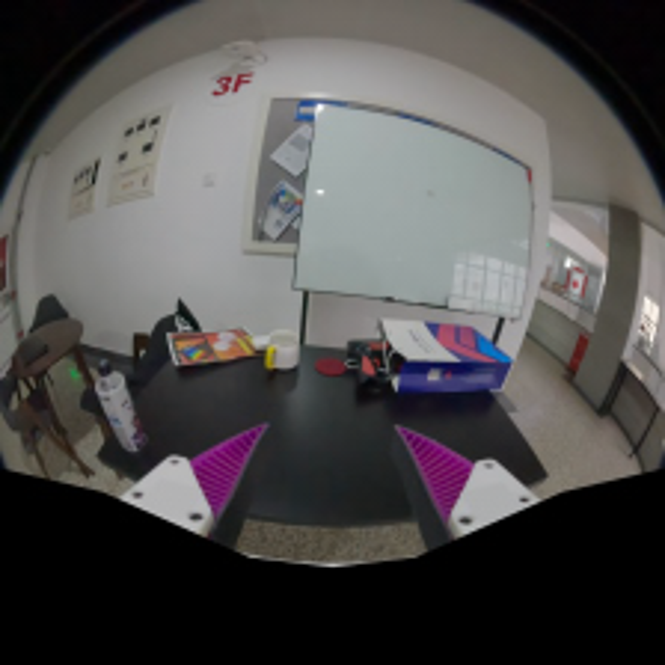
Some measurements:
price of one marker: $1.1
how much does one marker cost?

$1.1

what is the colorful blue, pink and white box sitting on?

the black table

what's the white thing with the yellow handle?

it's a mug.

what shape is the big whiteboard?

it's rectangular.

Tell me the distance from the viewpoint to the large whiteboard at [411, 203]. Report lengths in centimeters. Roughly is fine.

~98 cm

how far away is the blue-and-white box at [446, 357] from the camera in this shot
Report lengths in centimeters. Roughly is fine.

~67 cm

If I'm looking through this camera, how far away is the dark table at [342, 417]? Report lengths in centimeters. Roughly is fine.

~56 cm

